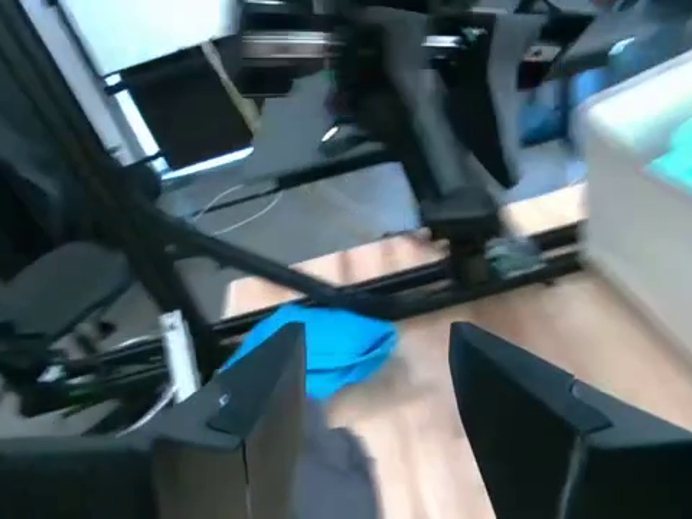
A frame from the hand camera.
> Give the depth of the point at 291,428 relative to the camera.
Maybe 8.7 centimeters.
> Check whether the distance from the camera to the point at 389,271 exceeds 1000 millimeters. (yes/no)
No.
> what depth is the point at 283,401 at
About 7.6 centimeters.
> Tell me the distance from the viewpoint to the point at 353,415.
Looks like 51.6 centimeters.
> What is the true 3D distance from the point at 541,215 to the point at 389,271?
About 24.4 centimeters apart.
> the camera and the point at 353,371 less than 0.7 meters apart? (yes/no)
Yes.
